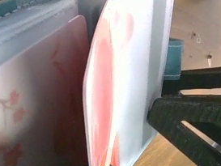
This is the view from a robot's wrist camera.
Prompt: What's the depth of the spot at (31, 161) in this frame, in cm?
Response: 7.6 cm.

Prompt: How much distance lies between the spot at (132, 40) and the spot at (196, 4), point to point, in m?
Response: 0.148 m.

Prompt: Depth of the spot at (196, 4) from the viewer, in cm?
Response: 25.2 cm.

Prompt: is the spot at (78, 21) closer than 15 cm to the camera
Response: Yep.

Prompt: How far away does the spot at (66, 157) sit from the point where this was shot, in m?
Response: 0.092 m.

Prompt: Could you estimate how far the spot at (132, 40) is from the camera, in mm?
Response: 124 mm.

